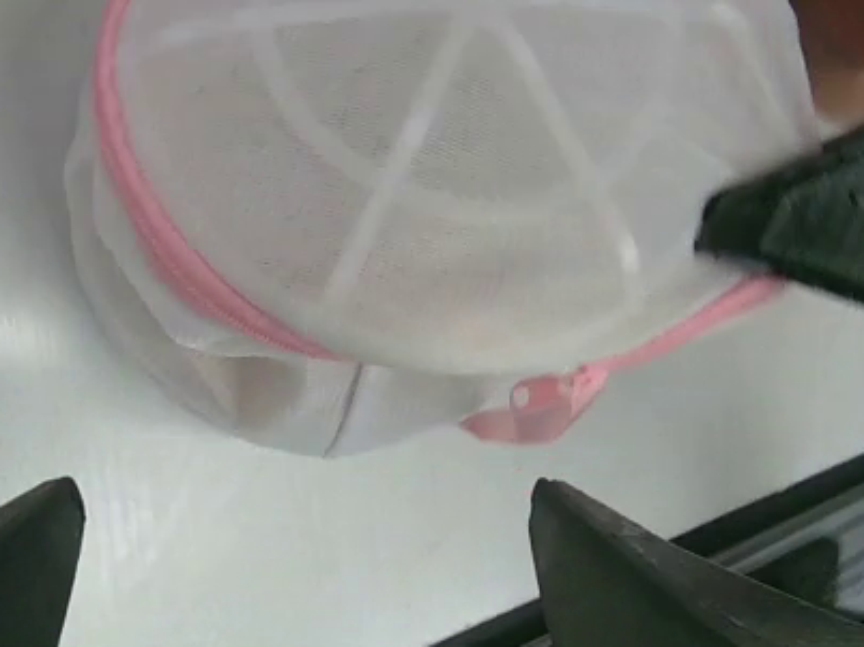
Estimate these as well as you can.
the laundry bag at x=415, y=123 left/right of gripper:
right
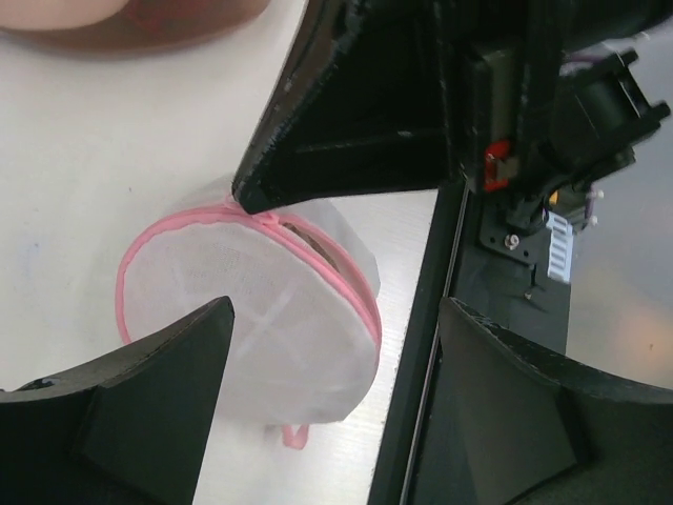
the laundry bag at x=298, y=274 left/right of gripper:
left
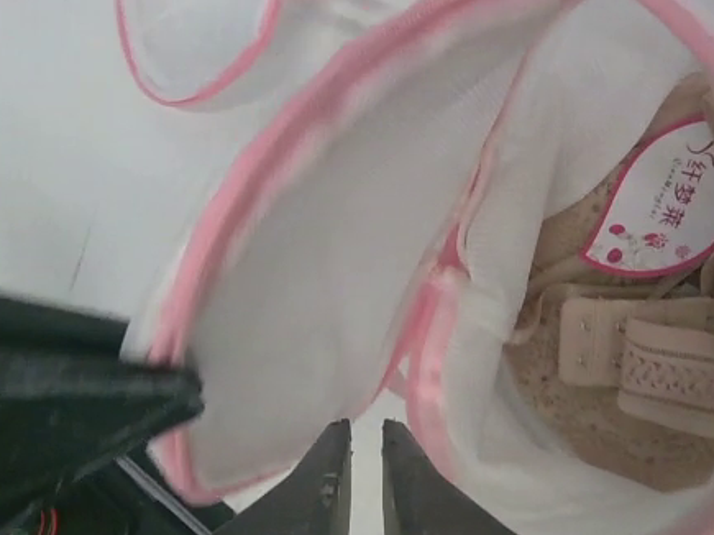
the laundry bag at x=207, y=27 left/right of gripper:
left
